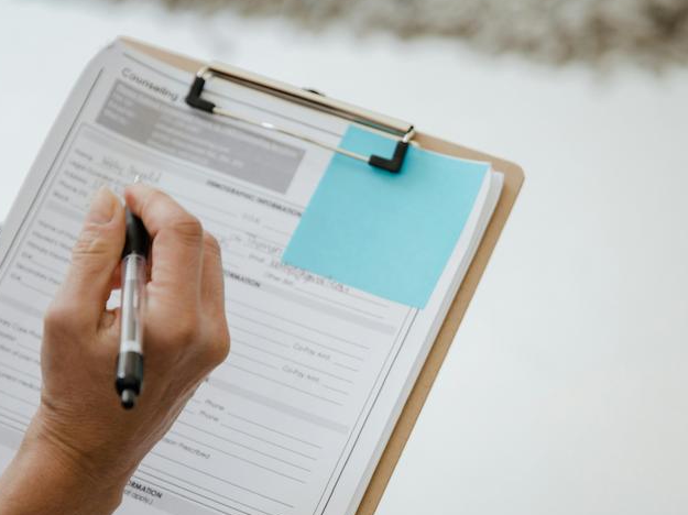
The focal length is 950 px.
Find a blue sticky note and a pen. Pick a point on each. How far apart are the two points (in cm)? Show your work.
Blue sticky note: pixel (386, 219), depth ≈ 49.6 cm
Pen: pixel (132, 313), depth ≈ 38.3 cm
Offset across the image ≈ 11.9 cm
Depth offset = 49.6 − 38.3 = 11.3 cm
Distance = √(offset across the image² + depth offset²) = √(11.9² + 11.3²) = 16.4 cm
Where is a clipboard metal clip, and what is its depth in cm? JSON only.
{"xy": [308, 100], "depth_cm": 51.8}
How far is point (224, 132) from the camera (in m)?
0.52
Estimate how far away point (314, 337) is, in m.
0.48
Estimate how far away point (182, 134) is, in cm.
52.0
